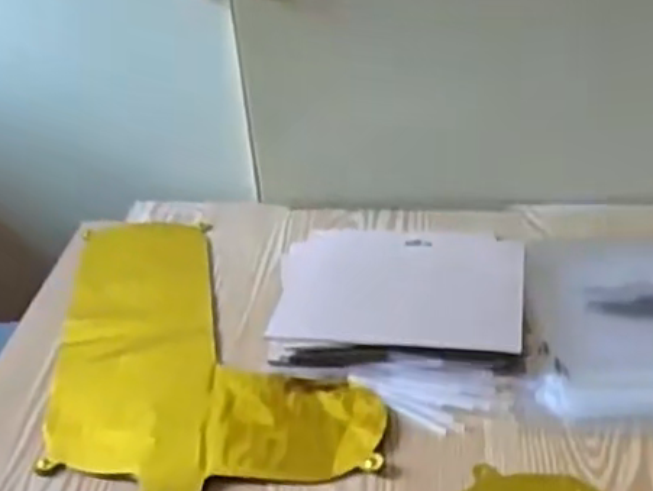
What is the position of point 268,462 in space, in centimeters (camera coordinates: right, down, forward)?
(-4.1, 15.4, 61.3)

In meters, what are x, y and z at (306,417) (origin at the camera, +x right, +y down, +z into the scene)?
(-0.015, 0.129, 0.648)

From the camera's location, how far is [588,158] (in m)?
0.969

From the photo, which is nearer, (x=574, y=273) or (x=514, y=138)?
(x=574, y=273)

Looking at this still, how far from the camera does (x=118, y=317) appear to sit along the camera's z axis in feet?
2.599

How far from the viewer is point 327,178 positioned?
0.984m

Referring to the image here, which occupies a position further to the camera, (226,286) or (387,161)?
(387,161)

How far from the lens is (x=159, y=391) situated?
2.261ft

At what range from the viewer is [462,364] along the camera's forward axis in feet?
2.259

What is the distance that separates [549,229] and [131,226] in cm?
44.0

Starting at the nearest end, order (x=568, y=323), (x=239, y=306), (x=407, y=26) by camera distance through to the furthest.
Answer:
(x=568, y=323)
(x=239, y=306)
(x=407, y=26)

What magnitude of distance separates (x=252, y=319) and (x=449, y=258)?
7.27 inches

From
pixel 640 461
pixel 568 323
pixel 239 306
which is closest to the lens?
pixel 640 461

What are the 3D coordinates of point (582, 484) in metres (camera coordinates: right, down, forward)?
(0.173, 0.162, 0.571)

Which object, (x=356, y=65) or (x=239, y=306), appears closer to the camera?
(x=239, y=306)

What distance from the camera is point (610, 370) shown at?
2.204ft

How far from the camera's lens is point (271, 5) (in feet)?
2.899

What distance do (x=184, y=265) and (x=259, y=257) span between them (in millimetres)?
74

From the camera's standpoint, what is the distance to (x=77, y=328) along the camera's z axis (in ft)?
2.531

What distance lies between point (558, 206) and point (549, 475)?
0.470 metres

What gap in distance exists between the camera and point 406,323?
0.729 metres

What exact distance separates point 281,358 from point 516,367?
0.624 ft

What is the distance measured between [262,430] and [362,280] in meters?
0.189
